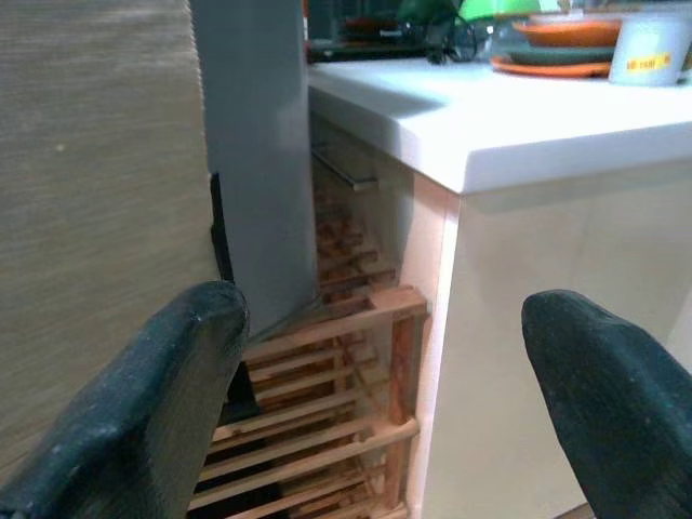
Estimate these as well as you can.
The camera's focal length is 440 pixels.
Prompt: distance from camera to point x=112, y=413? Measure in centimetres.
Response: 5.7 centimetres

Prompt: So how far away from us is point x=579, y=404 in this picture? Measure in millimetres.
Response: 77 millimetres

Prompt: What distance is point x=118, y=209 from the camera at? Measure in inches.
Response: 8.5 inches

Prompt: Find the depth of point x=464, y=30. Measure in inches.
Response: 35.0 inches

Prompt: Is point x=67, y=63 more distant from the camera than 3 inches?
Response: yes

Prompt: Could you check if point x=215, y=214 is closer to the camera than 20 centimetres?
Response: no

